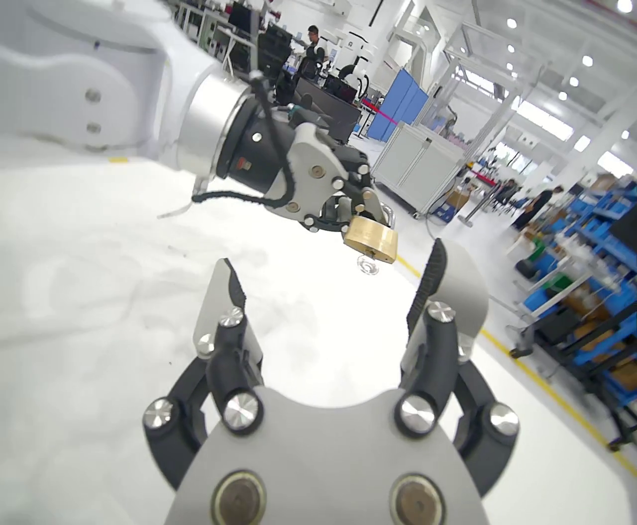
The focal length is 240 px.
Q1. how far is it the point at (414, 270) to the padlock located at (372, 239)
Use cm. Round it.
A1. 198 centimetres

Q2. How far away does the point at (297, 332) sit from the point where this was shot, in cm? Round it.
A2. 30 centimetres

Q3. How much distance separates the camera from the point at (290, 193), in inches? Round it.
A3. 7 inches

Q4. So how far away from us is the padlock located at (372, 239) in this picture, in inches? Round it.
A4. 8 inches

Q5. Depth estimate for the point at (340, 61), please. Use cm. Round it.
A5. 370 centimetres

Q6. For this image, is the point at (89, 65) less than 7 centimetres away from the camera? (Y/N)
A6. N

